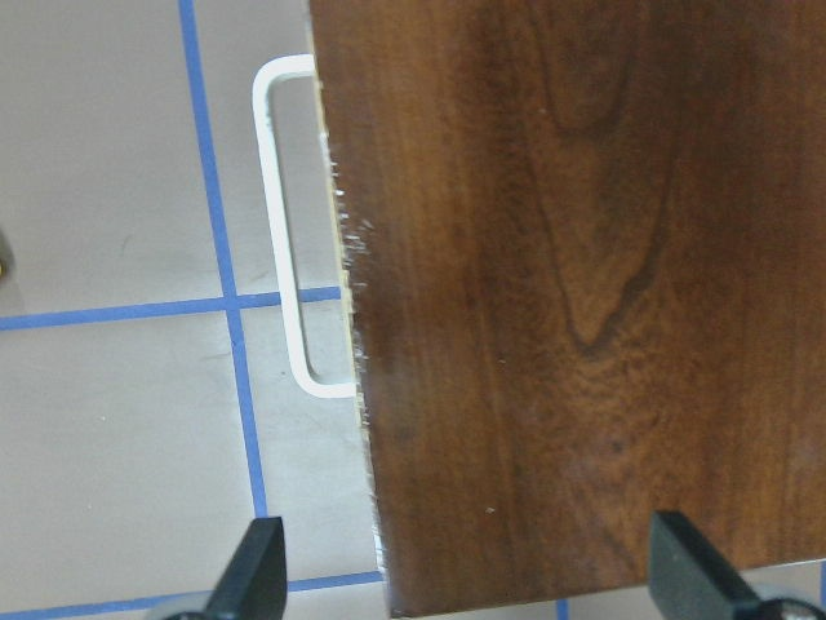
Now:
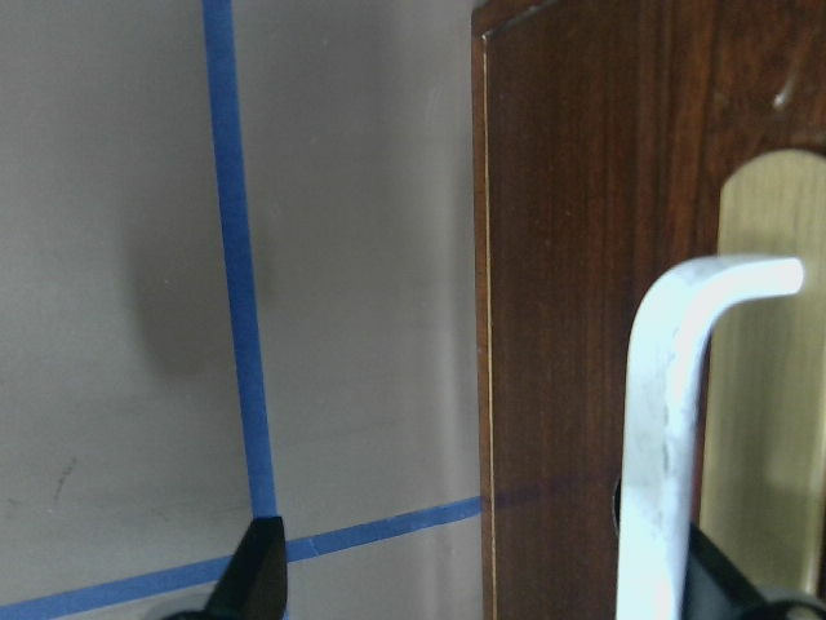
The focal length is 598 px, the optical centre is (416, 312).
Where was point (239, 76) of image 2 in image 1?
[200, 32]
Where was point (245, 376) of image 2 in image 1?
[211, 196]
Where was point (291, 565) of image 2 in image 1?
[241, 310]
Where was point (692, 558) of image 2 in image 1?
on the gripper
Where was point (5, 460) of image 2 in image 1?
[98, 232]
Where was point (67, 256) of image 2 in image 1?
[122, 129]
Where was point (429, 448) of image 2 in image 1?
[324, 249]
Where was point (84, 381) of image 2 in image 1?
[132, 194]
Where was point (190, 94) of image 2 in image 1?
[176, 44]
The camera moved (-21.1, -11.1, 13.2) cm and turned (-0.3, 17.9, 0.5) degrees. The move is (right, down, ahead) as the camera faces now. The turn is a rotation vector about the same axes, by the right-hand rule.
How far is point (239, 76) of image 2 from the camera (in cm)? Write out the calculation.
Match in image 1: (200, 32)
Lens distortion: small
Without the rotation = (200, 32) rotated by (0.3, -17.9, -0.5) degrees = (-51, -23)
Disparity in x = -51 - 239 = -290 px
Pixels from centre = -51 - 416 = -467 px
Depth = (focal length * move right - pixels from centre * move ahead) / disparity = (598 * (-21.1) - (-467) * 13.2) / (-290) = (-12617.8 - (-6164.4)) / (-290) = -6453.4 / (-290) = 22.3 cm
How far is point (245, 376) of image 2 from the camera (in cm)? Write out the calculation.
Match in image 1: (211, 196)
Lens distortion: small
Without the rotation = (211, 196) rotated by (0.3, -17.9, -0.5) degrees = (-33, 174)
Disparity in x = -33 - 245 = -278 px
Pixels from centre = -33 - 416 = -449 px
Depth = (focal length * move right - pixels from centre * move ahead) / disparity = (598 * (-21.1) - (-449) * 13.2) / (-278) = (-12617.8 - (-5926.8)) / (-278) = -6691 / (-278) = 24.1 cm
